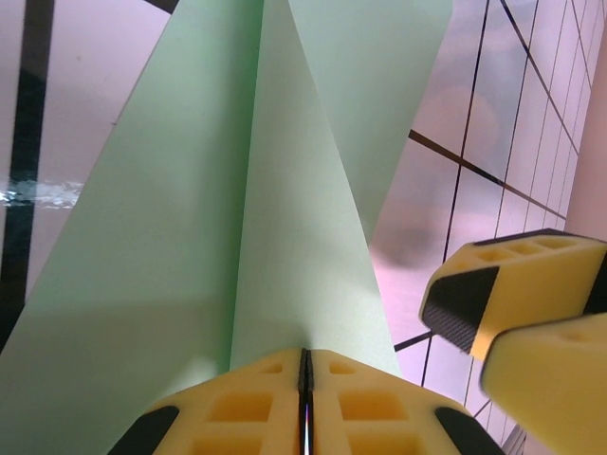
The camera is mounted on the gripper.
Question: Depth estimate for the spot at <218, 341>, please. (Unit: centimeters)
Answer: 10.0 centimeters.

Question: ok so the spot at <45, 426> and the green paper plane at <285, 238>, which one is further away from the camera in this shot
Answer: The green paper plane at <285, 238> is deeper.

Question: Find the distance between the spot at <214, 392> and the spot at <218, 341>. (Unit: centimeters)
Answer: I get 3.2 centimeters.

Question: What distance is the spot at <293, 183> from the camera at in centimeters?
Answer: 9.9 centimeters.

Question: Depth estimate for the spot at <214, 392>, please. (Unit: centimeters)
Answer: About 6.9 centimeters from the camera.

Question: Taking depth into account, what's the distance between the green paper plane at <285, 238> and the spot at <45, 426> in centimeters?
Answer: About 6.4 centimeters, straight-line.

